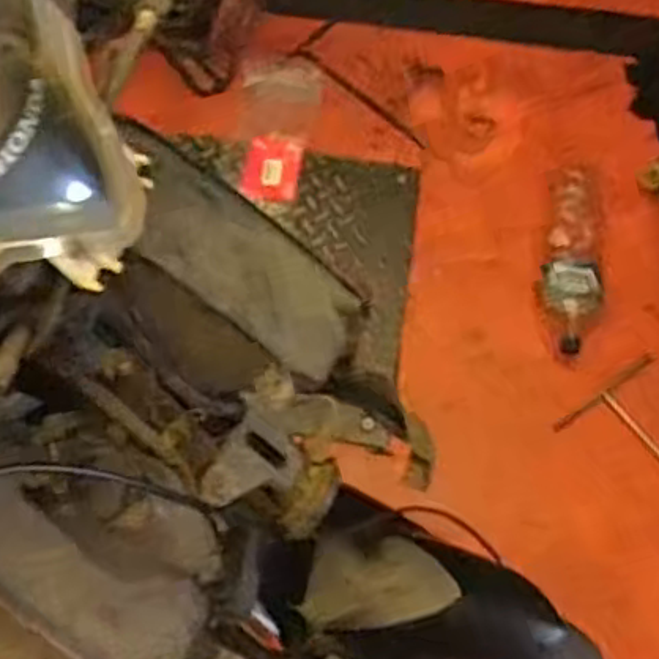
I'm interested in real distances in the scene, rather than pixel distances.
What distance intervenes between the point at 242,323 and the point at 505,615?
2.025 feet

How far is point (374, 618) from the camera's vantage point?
0.900 m

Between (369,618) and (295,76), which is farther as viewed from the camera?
(295,76)

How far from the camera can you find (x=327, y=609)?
907 millimetres

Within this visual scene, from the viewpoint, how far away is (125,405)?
593 mm

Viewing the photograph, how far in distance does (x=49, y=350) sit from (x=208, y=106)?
52.43 inches

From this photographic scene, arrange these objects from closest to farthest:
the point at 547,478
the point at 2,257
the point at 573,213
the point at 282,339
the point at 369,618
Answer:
the point at 2,257, the point at 282,339, the point at 369,618, the point at 547,478, the point at 573,213

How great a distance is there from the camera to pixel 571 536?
5.026ft

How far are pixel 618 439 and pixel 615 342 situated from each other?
15.7 cm

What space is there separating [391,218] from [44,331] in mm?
1250

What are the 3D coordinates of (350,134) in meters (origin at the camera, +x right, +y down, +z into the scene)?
(0.036, -0.371, 1.818)

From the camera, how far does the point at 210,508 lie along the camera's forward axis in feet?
1.956

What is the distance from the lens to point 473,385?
63.57 inches

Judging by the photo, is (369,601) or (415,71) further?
(415,71)

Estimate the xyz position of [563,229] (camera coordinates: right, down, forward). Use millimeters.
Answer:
(382, -165, 1620)

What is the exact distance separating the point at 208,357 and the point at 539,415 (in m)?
0.955

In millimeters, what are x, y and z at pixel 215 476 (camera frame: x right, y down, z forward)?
(-72, 92, 580)

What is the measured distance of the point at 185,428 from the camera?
59.5cm

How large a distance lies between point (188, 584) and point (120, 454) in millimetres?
115

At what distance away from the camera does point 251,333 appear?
2.234 feet

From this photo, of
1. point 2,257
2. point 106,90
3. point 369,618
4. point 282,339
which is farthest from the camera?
point 369,618

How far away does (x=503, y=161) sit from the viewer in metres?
1.804

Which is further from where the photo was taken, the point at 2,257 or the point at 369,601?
the point at 369,601
